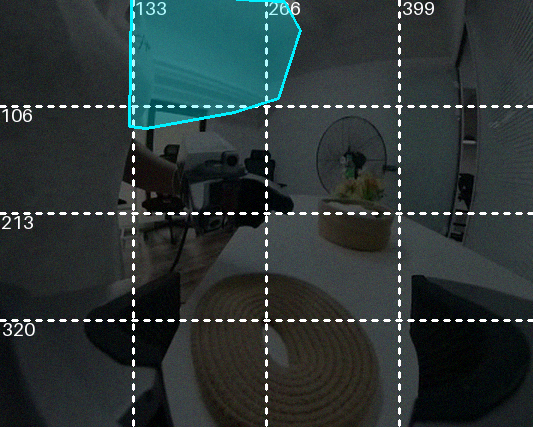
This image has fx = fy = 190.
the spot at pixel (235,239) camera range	0.46 meters
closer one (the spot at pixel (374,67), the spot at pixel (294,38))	the spot at pixel (374,67)
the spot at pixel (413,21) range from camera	1.33 meters
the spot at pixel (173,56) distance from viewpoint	1.98 meters
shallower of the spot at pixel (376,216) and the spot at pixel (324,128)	the spot at pixel (376,216)
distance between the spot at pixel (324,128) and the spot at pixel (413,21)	2.04 meters
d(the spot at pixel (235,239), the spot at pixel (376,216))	0.35 meters
